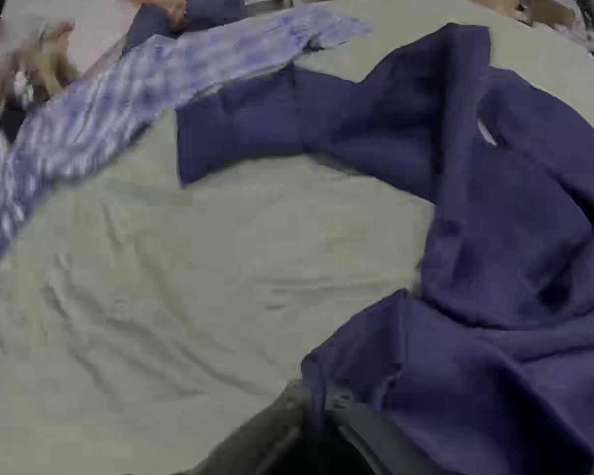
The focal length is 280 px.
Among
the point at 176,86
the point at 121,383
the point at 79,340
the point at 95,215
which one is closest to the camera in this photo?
the point at 121,383

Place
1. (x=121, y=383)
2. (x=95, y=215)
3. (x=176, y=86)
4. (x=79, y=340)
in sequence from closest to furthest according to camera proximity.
(x=121, y=383) → (x=79, y=340) → (x=95, y=215) → (x=176, y=86)

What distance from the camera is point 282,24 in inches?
12.93

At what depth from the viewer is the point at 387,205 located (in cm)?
15.7

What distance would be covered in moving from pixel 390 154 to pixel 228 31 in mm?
346

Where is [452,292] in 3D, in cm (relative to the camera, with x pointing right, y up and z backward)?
(8.2, -2.8, -13.0)

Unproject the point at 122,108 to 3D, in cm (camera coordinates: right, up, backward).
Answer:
(-23.6, 17.9, -31.0)

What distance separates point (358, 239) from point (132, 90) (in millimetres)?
378

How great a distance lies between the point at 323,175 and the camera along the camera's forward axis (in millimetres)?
178

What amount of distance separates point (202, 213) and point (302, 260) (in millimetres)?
80

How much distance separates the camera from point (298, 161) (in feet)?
0.61

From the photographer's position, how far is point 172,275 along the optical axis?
0.16 m

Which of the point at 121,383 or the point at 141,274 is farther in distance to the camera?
the point at 141,274

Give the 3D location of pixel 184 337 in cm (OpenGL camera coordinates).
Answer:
(-6.1, -5.1, -13.4)

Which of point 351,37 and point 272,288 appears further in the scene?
point 351,37

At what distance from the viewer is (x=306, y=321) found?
12.7 cm

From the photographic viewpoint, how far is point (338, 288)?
0.13 m

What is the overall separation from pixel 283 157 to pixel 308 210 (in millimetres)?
50

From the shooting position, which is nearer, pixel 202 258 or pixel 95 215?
pixel 202 258

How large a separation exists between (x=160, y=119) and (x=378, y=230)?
0.28 m

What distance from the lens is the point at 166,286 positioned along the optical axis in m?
0.15

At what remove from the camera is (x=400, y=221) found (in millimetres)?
150

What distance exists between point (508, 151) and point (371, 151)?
0.363 ft
